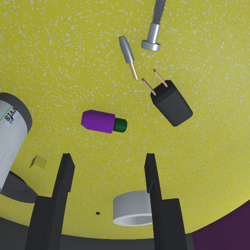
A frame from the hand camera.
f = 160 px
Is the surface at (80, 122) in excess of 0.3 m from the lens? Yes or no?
No
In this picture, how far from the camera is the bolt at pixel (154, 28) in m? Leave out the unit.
0.098
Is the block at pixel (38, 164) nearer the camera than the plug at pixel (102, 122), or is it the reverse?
plug
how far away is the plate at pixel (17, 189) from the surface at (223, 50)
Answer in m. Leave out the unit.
0.448
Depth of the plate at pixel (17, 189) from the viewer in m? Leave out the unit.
0.285
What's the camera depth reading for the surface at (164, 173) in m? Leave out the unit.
0.243
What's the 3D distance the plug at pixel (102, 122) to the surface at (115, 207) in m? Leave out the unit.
0.217
